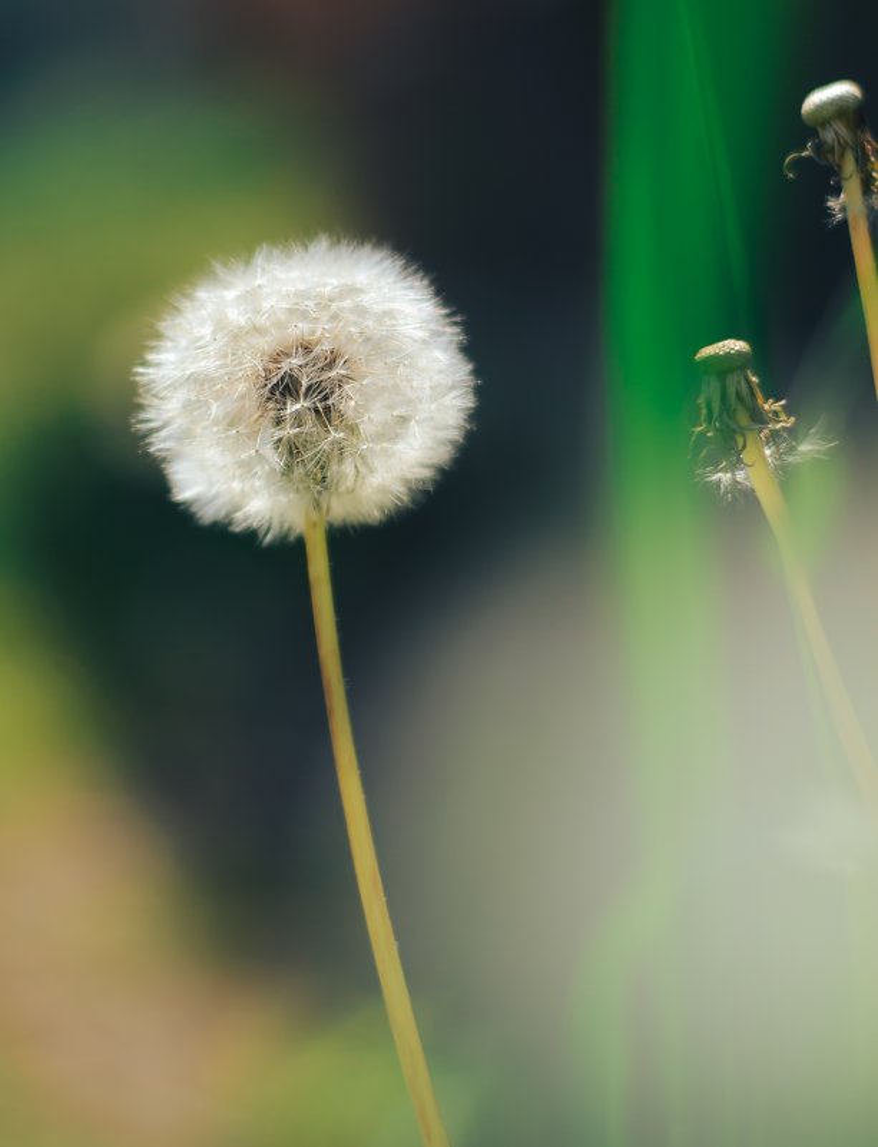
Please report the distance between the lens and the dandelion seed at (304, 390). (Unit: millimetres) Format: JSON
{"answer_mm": 188}
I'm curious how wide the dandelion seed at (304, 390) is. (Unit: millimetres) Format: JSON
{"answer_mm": 44}
